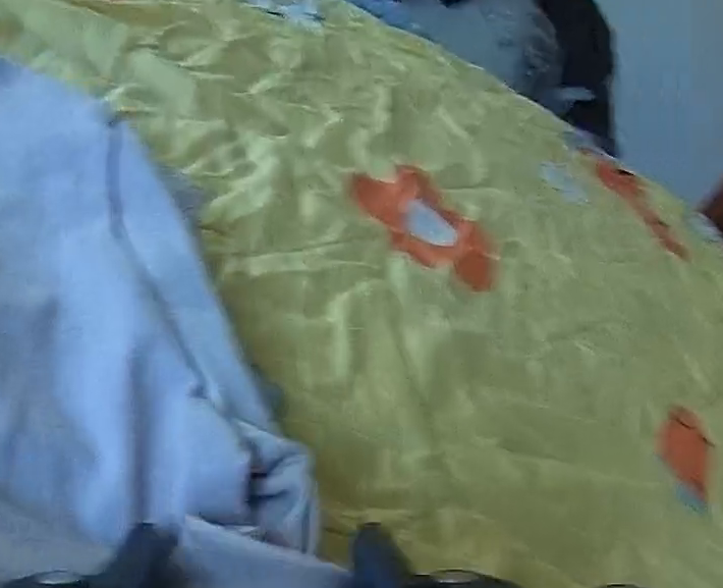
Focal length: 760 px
How far is the point at (654, 67) from the point at (523, 443) in centimetres? Leave out the unit.
199.3

How far apart are the point at (578, 53) and the point at (446, 98) in real space, point to point in centimetres? Leave out the unit.
137.5

Which sits further from the lens, the point at (523, 443) or the point at (654, 67)?
point at (654, 67)

Farther one, the point at (578, 53) or the point at (446, 98)?
point at (578, 53)

camera to the point at (51, 280) distance pls
Report lengths in centimetres. Leave out the unit.
19.2

